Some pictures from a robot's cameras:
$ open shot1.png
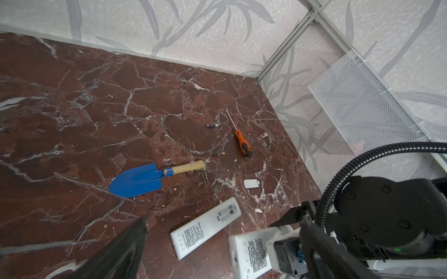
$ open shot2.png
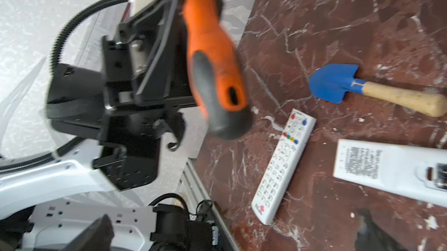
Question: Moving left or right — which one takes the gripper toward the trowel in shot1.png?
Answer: left

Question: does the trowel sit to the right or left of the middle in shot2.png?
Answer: right

